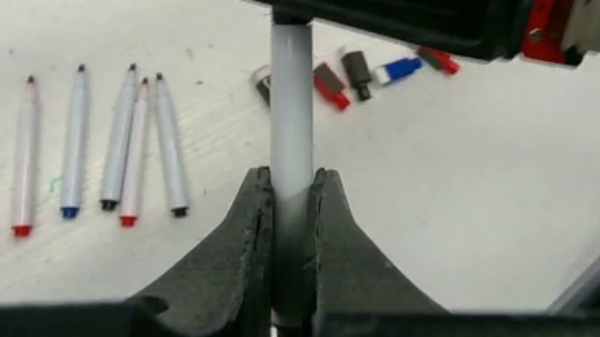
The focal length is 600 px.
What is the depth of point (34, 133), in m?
0.325
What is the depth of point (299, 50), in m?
0.123
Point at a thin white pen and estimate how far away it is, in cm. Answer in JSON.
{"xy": [73, 182], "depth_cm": 32.2}
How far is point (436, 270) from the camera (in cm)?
39.3
